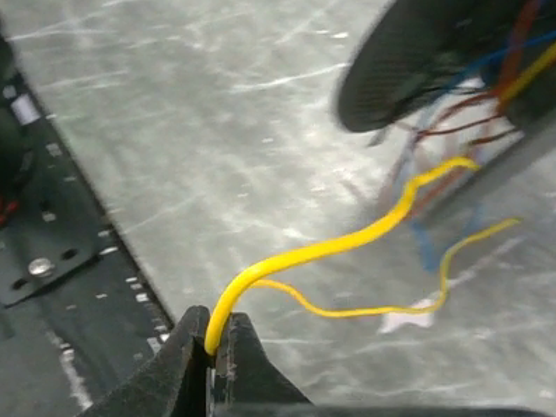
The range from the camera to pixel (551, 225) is 40 cm.
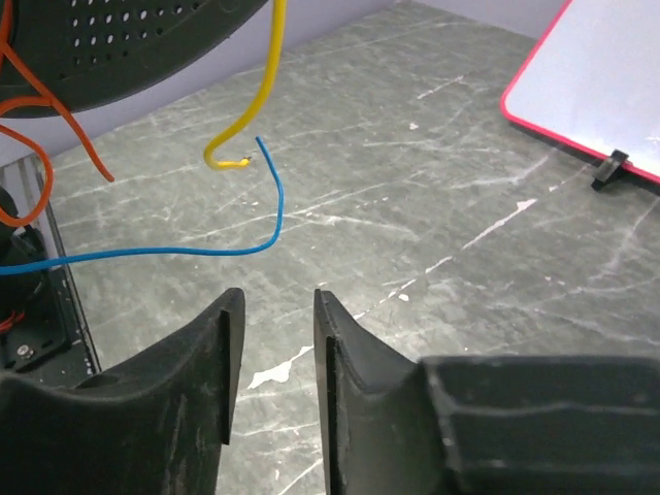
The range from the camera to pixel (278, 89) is 68 cm.
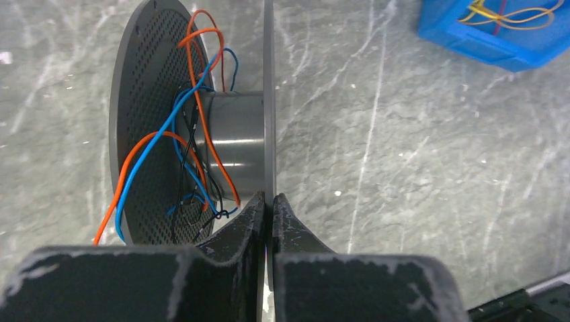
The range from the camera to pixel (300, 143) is 34 cm.
